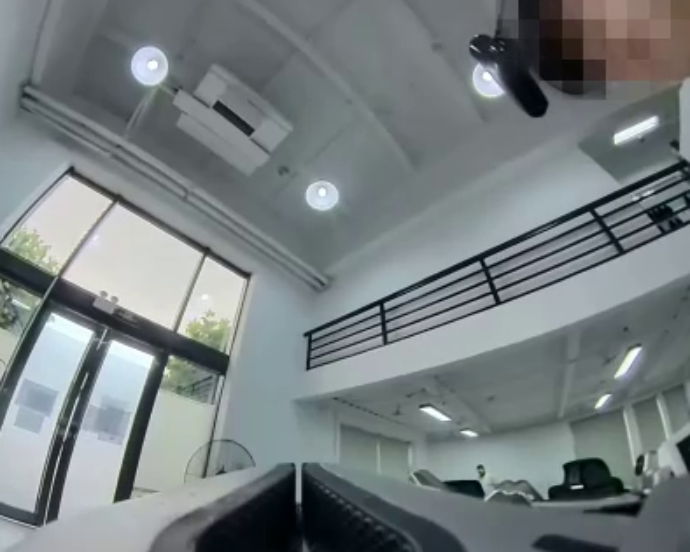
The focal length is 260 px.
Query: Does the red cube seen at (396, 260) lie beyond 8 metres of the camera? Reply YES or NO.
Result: not in frame
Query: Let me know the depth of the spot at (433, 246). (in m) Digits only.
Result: 4.40
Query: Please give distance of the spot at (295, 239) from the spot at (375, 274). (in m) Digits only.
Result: 2.06
